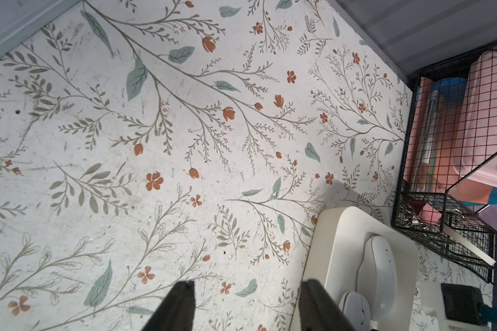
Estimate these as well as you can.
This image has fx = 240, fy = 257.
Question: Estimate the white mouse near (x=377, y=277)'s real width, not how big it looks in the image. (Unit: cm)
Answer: 5.3

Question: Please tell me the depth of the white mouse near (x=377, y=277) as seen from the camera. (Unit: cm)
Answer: 33.2

